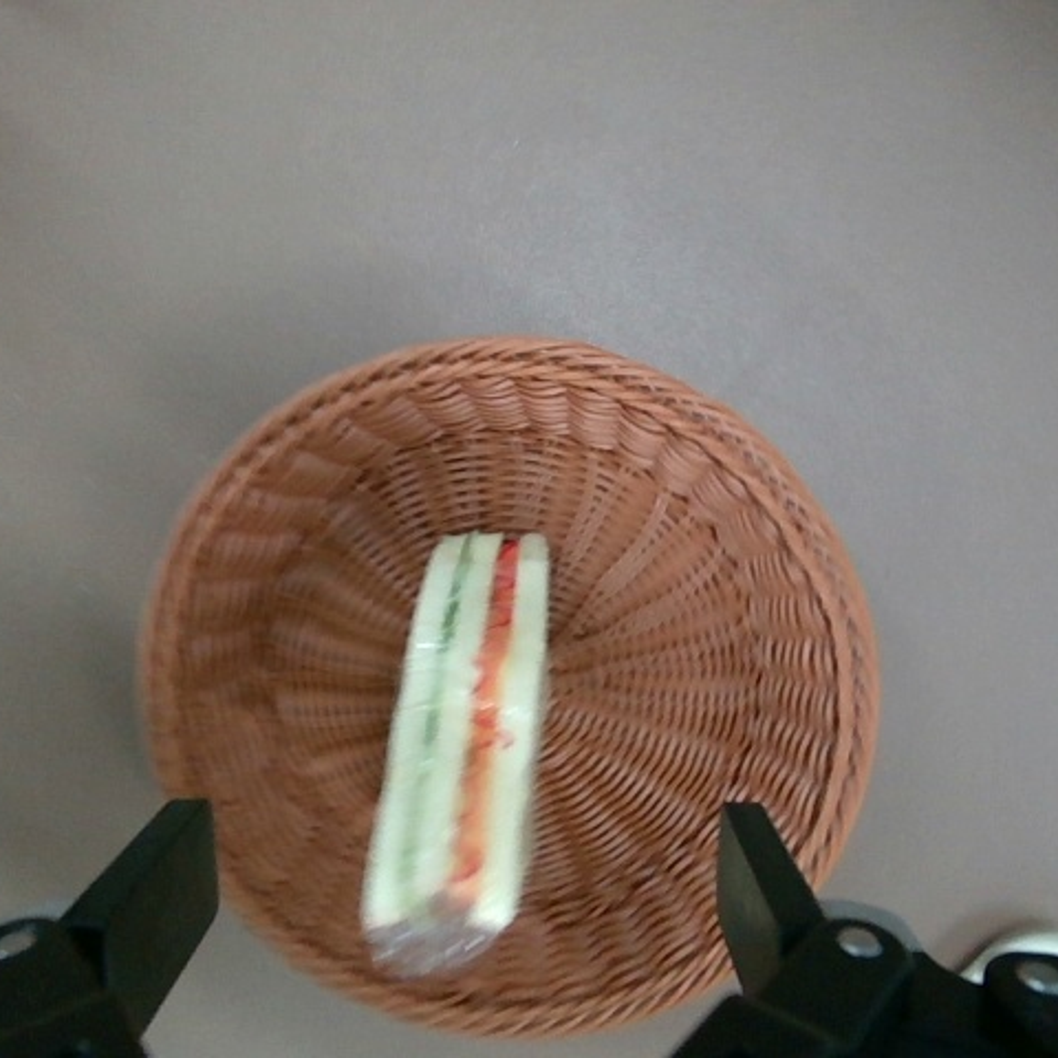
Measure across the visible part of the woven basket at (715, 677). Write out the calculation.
Real size ~ 28.9 cm
Opposite edges: (260, 932), (757, 435)
Apparent size = sqrt((757 - 260)**2 + (932 - 435)**2) = 703 px
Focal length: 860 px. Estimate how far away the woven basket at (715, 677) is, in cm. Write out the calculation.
Distance = focal length * real size / apparent size = 860 * 28.9 / 703 = 35.4 cm
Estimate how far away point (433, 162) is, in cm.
35.0
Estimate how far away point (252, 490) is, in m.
0.340
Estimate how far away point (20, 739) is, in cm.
40.6
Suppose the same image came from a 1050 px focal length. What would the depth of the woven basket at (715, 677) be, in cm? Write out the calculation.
Distance = focal length * real size / apparent size = 1050 * 28.9 / 703 = 43.2 cm
